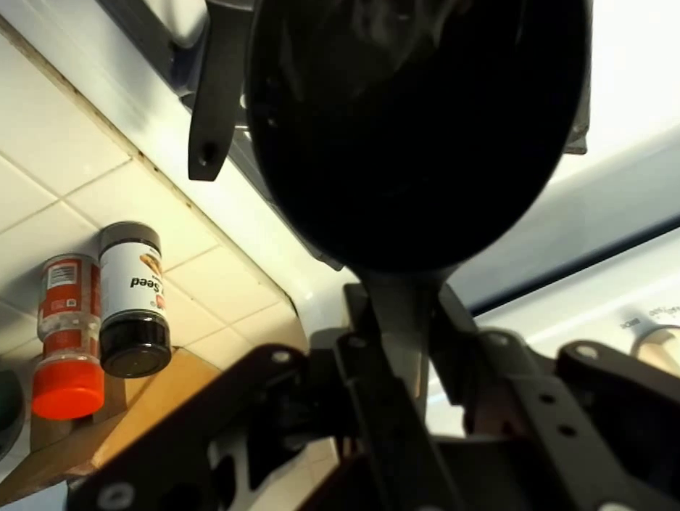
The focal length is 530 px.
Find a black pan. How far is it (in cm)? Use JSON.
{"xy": [412, 116], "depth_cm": 16.5}
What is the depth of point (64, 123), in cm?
32.3
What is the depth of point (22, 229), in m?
0.378
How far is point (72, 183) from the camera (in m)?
0.358
